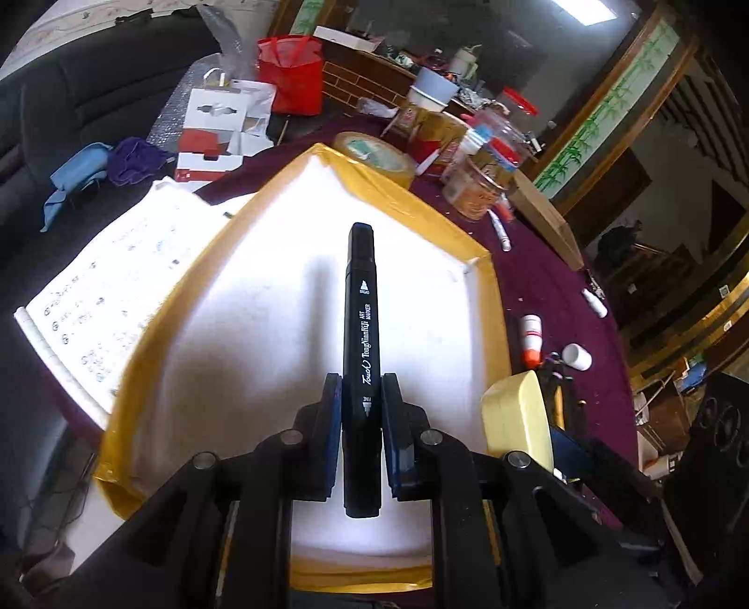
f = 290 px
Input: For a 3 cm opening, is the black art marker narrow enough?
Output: yes
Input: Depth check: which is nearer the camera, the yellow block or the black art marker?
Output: Should be the yellow block.
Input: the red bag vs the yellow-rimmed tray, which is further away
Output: Looks like the red bag.
